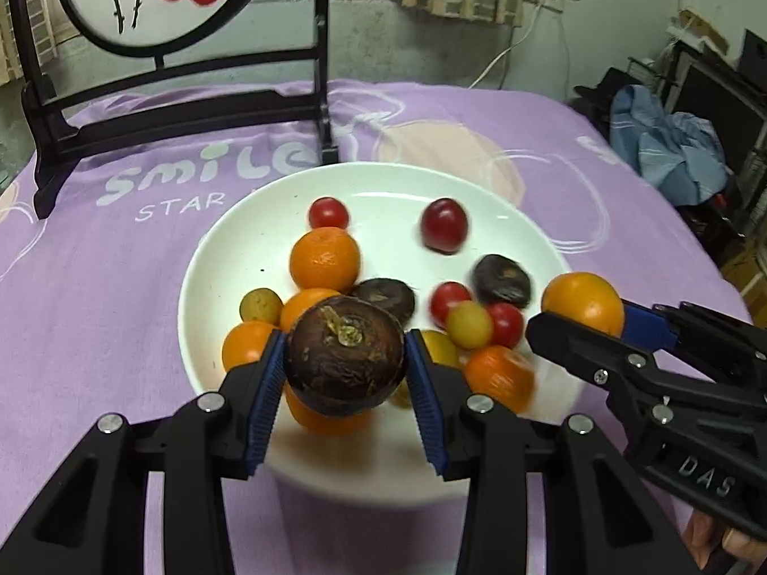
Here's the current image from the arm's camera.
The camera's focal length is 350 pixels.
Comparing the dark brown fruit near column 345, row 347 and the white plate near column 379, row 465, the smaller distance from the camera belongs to the dark brown fruit.
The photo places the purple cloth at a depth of 19.0 cm.
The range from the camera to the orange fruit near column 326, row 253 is 20.2 cm.
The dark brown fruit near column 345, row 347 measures 3.8 cm across.
